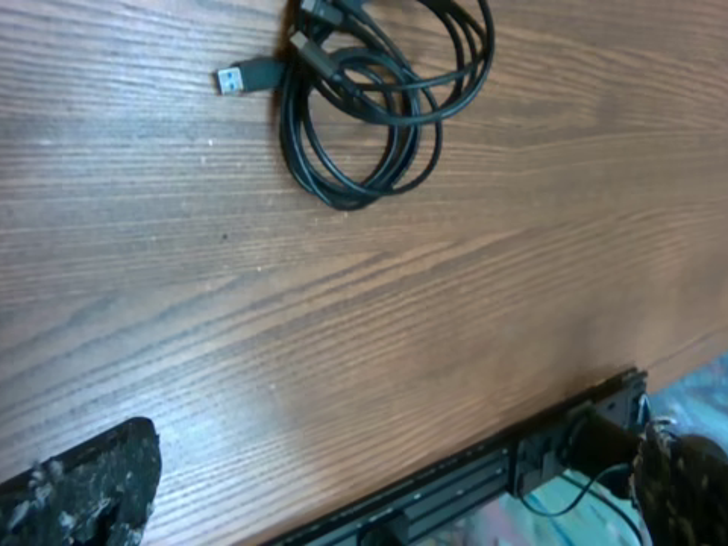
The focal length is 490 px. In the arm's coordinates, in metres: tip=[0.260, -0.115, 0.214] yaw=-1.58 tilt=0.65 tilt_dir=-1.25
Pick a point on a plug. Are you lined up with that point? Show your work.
Plug: at (237, 79)
Where the gripper would land, going straight down: (163, 247)
Offset right in the picture ≈ 0.045 m
Offset up in the picture ≈ 0.091 m
Picture right, in the arm's axes = (cos(yaw), sin(yaw)) = (cos(-1.58), sin(-1.58)) = (-0.009, -1.000)
Picture up, in the arm's axes = (-sin(yaw), cos(yaw)) = (1.000, -0.009)
Move = offset right × picture right + offset up × picture up = 0.045 × (-0.009, -1.000) + 0.091 × (1.000, -0.009) = (0.091, -0.046) m
Target = tip + move = (0.260, -0.115) + (0.091, -0.046) = (0.351, -0.161) m
Length of the move = √(0.091² + (-0.046)²) = 0.102 m
Lined up (within 0.02 m)? 0.102 ≥ 0.02, so no
